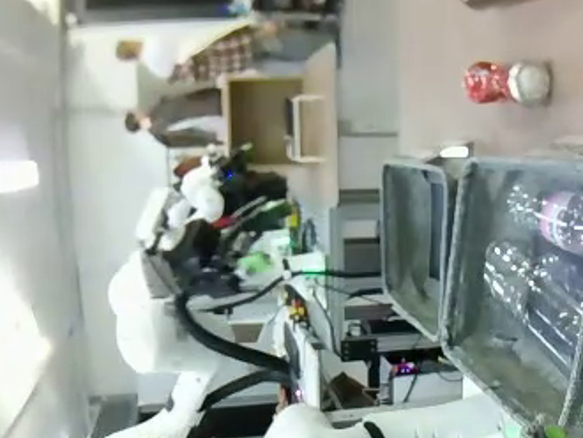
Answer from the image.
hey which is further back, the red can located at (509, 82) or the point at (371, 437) The point at (371, 437).
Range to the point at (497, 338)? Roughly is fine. About 700 millimetres.
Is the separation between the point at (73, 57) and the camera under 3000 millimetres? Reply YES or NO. NO.
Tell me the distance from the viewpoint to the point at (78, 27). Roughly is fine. About 5231 millimetres.
